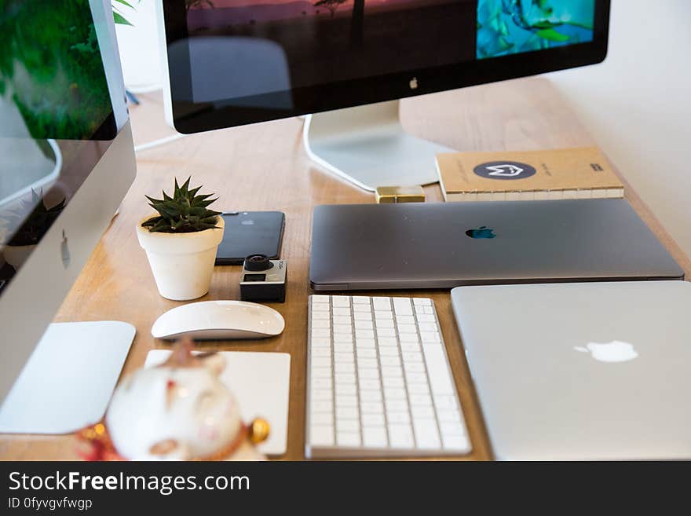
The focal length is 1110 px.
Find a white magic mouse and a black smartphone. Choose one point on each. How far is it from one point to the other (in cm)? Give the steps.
White magic mouse: at (219, 321), depth: about 97.8 cm
Black smartphone: at (250, 236), depth: about 115.7 cm
Difference in the image plane: about 8.0 cm
Depth difference = 115.7 - 97.8 = 17.9 cm
Distance = sqrt(difference in the image plane^2 + depth difference^2) = sqrt(8.0^2 + 17.9^2) = 19.6 cm
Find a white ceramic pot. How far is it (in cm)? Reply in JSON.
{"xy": [181, 260], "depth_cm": 102.0}
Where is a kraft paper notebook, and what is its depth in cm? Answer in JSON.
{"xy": [528, 175], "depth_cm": 127.5}
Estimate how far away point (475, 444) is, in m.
0.858
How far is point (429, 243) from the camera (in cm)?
110.4
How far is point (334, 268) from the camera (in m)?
1.065
